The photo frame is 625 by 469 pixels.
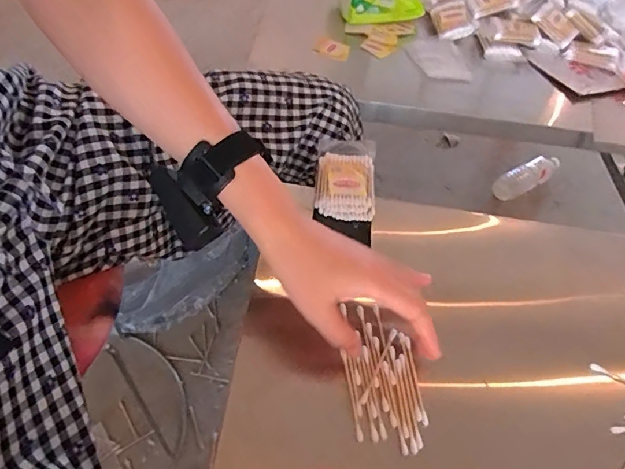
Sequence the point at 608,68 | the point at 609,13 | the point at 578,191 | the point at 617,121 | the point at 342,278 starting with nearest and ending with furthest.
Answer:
the point at 342,278, the point at 617,121, the point at 608,68, the point at 609,13, the point at 578,191

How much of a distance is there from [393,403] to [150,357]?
62.9 cm

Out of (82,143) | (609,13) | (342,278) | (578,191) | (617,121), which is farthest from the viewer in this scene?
(578,191)

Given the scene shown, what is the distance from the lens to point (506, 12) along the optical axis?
0.780m

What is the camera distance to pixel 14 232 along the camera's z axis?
0.353 metres

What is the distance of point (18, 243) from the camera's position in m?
0.355

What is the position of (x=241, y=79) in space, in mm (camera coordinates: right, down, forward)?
(-79, -171, 505)

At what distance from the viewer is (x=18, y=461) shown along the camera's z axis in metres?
0.308

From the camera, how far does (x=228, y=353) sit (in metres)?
0.883

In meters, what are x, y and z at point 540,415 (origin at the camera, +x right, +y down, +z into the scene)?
(0.704, 0.562, 1.458)

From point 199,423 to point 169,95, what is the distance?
0.651 metres

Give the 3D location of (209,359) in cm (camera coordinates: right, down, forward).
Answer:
(-20.0, 23.9, 87.1)

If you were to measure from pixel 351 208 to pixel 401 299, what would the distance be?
161 mm

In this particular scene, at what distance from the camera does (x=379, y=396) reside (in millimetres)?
359

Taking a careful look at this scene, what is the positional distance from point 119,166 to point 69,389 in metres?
0.202

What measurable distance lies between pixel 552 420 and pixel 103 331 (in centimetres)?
146.0

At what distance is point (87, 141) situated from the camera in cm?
41.6

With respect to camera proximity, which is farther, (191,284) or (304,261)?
(191,284)

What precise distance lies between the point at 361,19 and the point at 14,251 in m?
0.625

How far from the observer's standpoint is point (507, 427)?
145.0cm

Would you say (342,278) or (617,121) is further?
(617,121)

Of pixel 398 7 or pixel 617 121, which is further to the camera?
pixel 398 7

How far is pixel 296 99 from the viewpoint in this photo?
0.536m
